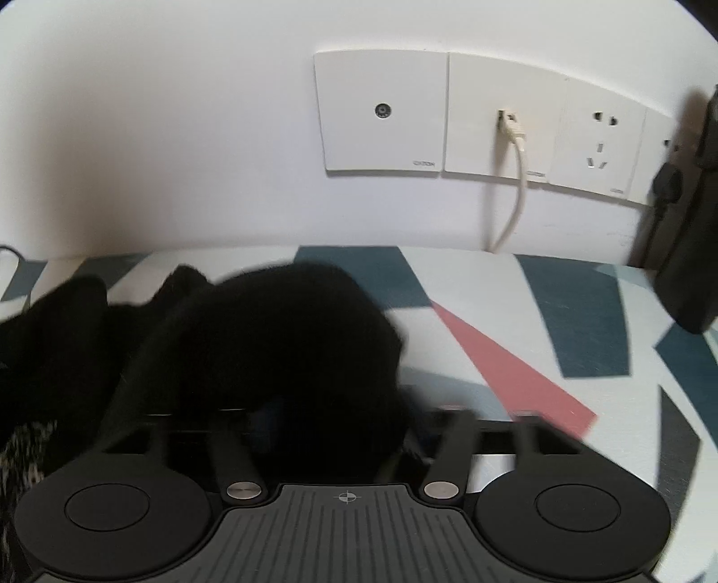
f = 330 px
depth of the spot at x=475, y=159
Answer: Depth: 0.211m.
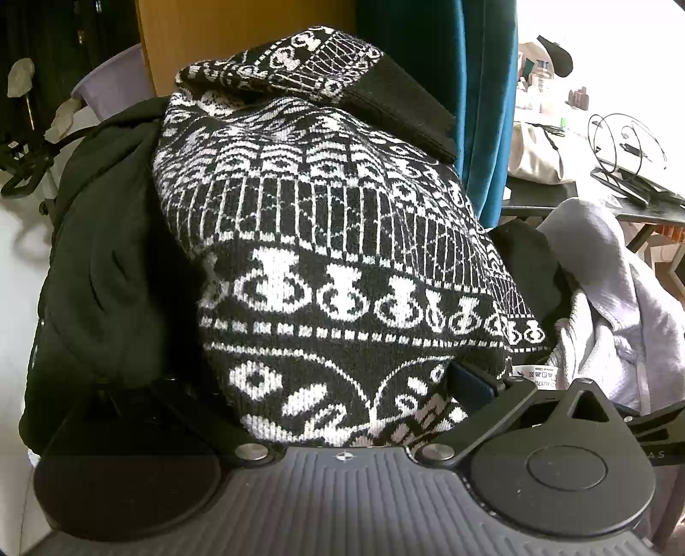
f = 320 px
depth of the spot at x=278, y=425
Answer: Depth: 0.085m.
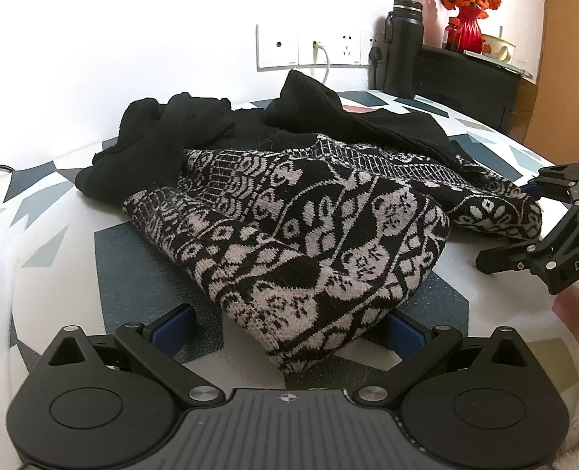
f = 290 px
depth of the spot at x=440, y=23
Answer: Depth: 0.613m.
